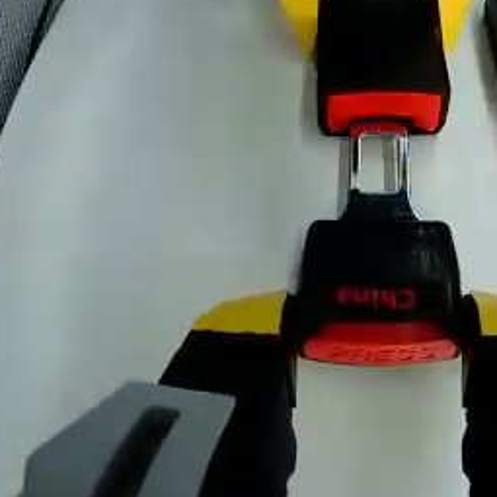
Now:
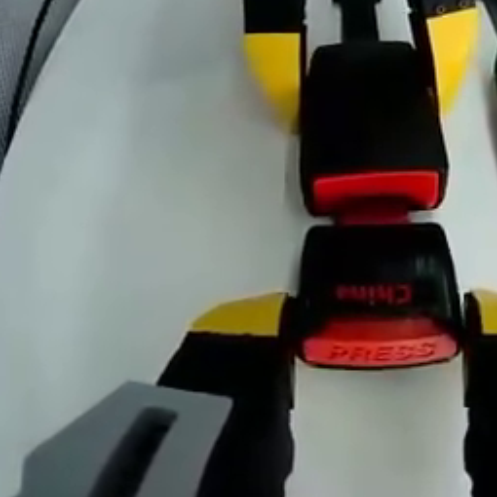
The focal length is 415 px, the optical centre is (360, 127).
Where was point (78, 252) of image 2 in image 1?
[92, 163]
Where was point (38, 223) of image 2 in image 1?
[53, 141]
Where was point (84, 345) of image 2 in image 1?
[91, 249]
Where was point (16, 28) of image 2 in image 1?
out of view
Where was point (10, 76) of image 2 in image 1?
[32, 14]
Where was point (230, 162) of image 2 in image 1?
[241, 82]
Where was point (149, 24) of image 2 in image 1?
out of view
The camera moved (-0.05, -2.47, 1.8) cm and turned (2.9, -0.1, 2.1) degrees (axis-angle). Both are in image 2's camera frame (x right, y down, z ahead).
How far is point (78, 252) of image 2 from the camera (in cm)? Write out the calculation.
In image 1: (92, 163)
Lens distortion: too large to triangulate
Depth ≈ 14.4 cm
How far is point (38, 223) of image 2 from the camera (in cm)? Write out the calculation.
In image 1: (53, 141)
Lens distortion: too large to triangulate
Depth ≈ 15.0 cm
